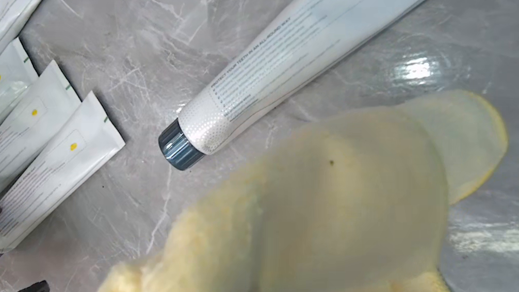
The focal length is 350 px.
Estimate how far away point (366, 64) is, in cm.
18.5
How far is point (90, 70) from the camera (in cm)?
27.1
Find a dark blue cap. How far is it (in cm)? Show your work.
Pixel: (179, 151)
Edge pixels: (164, 130), (192, 164)
Apparent size = √((192 - 164)² + (164 - 130)²) = 44 px
Actual size ≈ 2.7 cm
Depth = focal length · actual size / apparent size = 350 · 2.7 / 44 = 21.5 cm
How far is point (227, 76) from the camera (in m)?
0.21
